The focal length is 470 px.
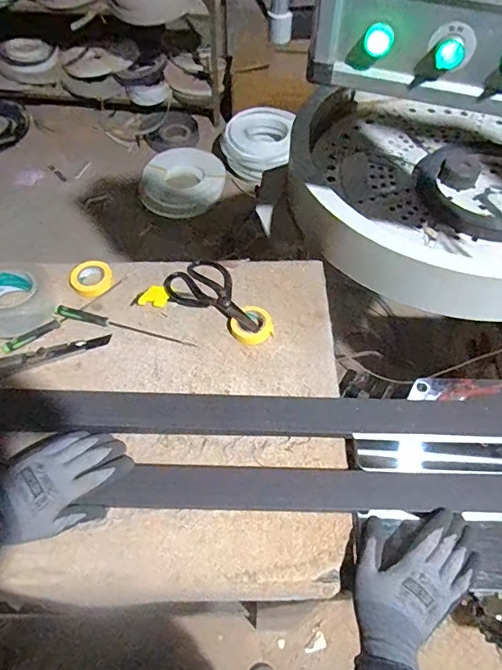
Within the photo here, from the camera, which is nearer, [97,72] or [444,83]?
[444,83]

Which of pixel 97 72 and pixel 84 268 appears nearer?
pixel 84 268

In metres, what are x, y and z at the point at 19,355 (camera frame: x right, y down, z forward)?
(-0.349, 0.032, 0.716)

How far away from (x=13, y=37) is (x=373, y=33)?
7.961 feet

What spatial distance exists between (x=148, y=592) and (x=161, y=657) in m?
0.781

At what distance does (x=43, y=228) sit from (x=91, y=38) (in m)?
0.925

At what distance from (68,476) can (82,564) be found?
0.105 m

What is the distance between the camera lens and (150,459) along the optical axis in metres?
0.626

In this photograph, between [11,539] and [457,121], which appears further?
[457,121]

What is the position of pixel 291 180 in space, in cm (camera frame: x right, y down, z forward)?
(8.0, -30.7, 94.8)

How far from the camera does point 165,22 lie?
2283 mm

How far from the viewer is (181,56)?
2.422 m

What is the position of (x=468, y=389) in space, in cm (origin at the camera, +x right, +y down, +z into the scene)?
(44.1, 11.0, 94.4)

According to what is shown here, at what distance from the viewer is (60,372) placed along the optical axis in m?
0.705

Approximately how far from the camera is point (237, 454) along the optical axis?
24.59 inches

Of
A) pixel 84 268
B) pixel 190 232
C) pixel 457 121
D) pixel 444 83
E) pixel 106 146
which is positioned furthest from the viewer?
pixel 106 146

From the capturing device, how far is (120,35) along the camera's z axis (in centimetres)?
229.5

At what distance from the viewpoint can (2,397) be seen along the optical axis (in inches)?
24.17

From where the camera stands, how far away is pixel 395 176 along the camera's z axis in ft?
3.059

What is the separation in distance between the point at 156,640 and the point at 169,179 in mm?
1851

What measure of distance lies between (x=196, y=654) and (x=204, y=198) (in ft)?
6.022

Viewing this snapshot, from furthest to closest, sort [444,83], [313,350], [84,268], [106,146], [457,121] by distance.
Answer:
1. [106,146]
2. [457,121]
3. [84,268]
4. [313,350]
5. [444,83]

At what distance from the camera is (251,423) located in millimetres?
598
